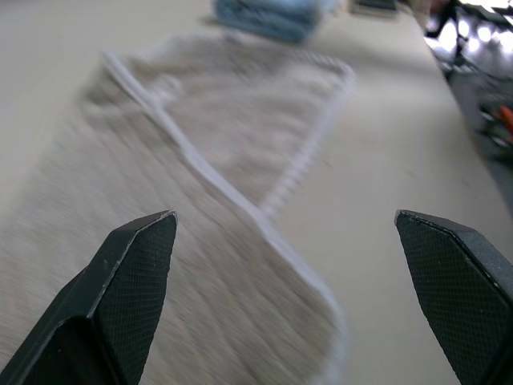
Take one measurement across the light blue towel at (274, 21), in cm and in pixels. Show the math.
Real span: about 13.4 cm
Edge pixels: (220, 21), (319, 21)
Apparent span = 319 - 220 = 99 px
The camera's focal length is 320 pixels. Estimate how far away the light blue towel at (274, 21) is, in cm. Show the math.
Distance from the camera = focal length * real span / apparent span = 320 * 13.4 / 99 = 43.3 cm
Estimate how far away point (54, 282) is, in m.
0.134
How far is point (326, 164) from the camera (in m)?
0.217
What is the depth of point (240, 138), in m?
0.230
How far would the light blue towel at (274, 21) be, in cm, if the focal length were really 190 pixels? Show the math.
Distance from the camera = focal length * real span / apparent span = 190 * 13.4 / 99 = 25.7 cm
